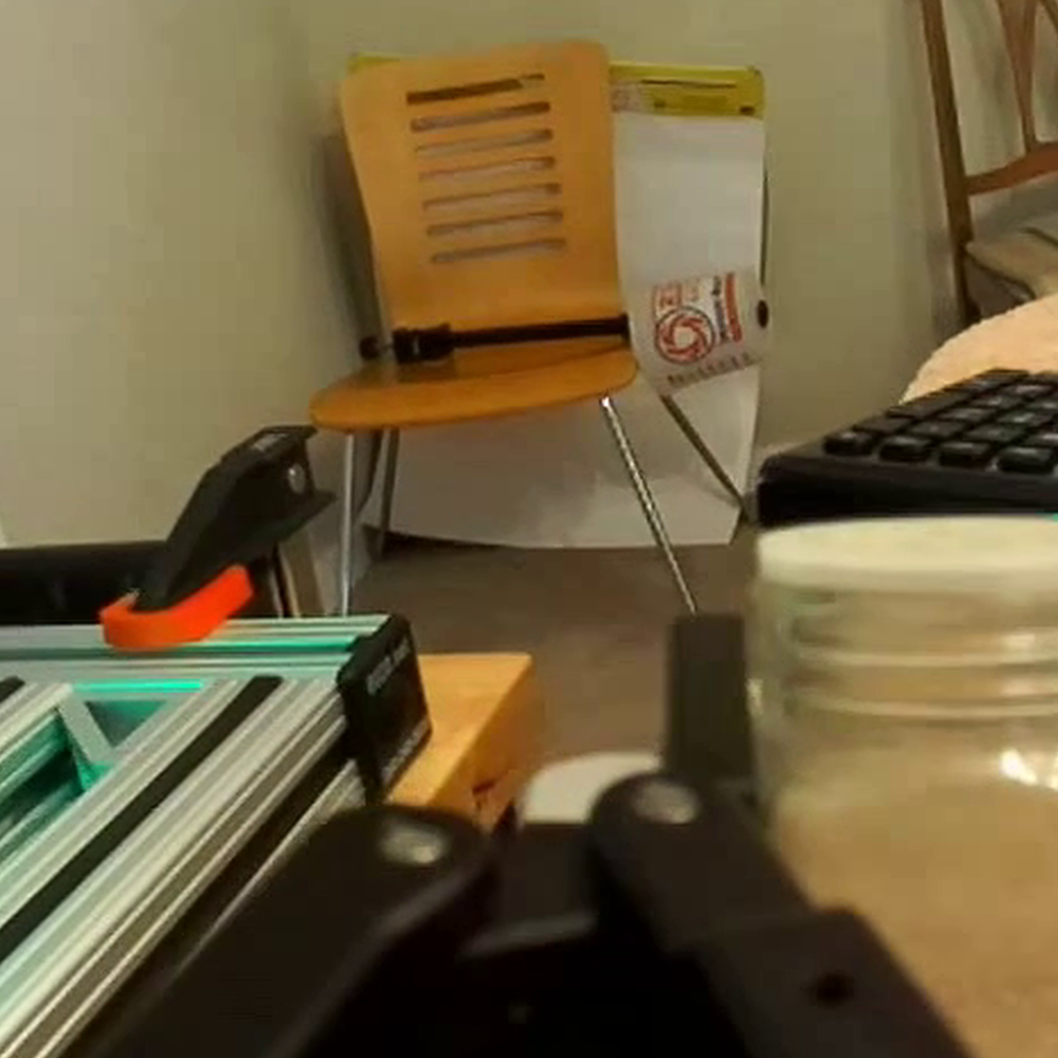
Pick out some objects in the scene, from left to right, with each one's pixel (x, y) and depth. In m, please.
1. orange and black clamp: [259, 496], 0.497 m
2. wooden block: [484, 745], 0.458 m
3. light wooden chair: [486, 185], 2.452 m

